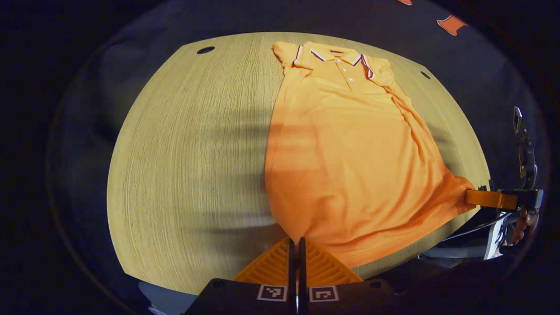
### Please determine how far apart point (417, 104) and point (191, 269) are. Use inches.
Approximately 23.9 in.

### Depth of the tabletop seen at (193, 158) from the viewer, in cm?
Approximately 22.7 cm.

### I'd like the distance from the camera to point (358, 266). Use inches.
Approximately 6.2 in.

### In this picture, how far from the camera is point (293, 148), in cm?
Approximately 23.2 cm.

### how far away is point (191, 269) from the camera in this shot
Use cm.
Approximately 15.7 cm.

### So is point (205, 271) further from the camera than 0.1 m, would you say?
Yes.

